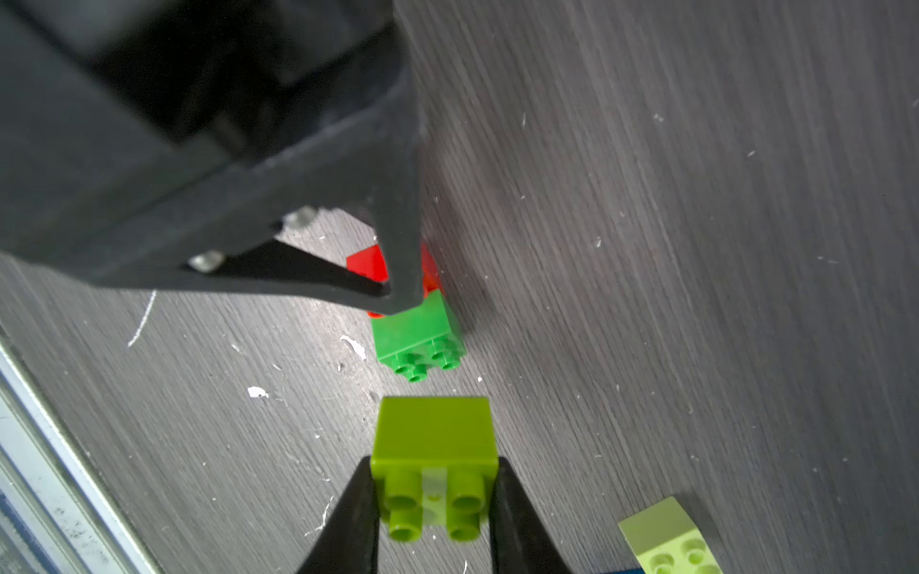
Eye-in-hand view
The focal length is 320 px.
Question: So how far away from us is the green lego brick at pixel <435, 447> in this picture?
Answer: 8.2 centimeters

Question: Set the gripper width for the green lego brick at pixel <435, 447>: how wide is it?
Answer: 3.1 centimeters

